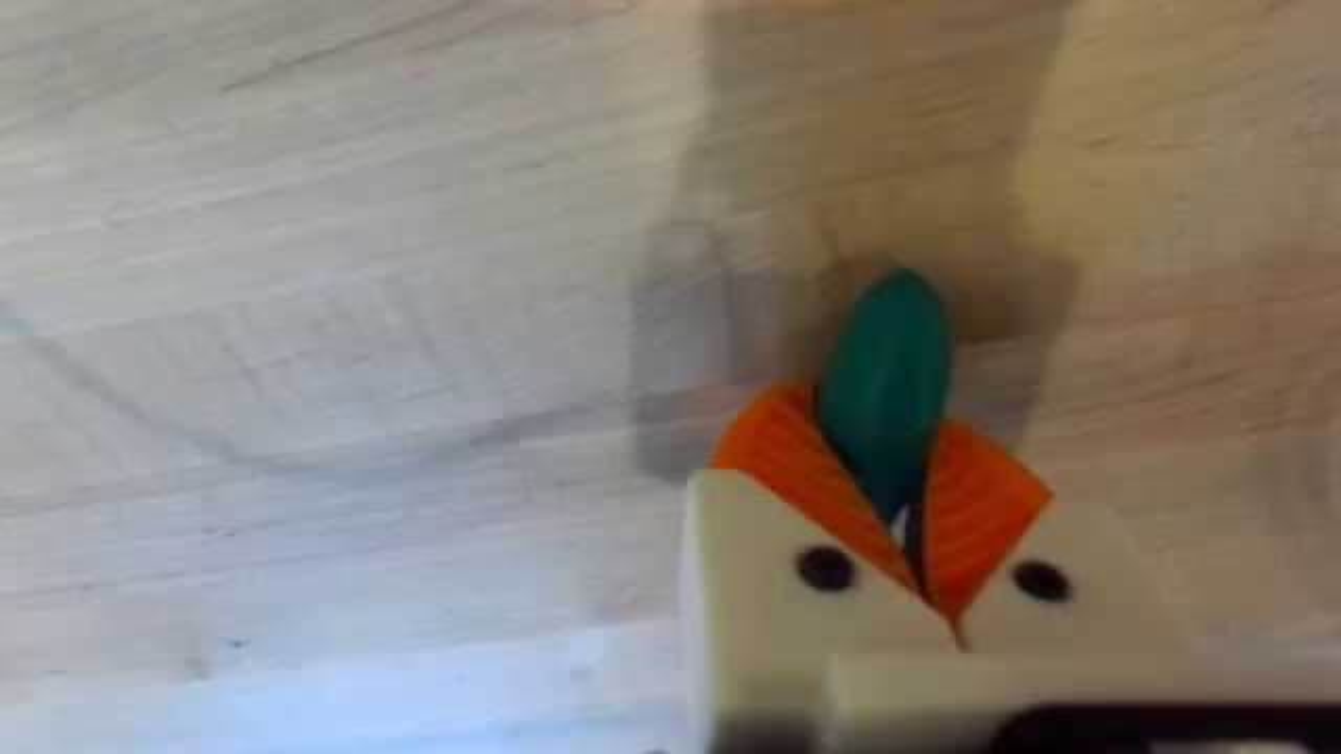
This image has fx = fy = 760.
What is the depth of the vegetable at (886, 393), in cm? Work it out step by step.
True size ≈ 2.9 cm
Edges: (820, 375), (943, 409)
Size in the image = √((943 − 820)² + (409 − 375)²) = 128 px
Distance from the camera = focal length × true size / size in the image = 760 × 2.9 / 128 = 17.2 cm
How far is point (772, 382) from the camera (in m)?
0.197
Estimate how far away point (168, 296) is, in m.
0.179
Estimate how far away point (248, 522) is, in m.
0.223
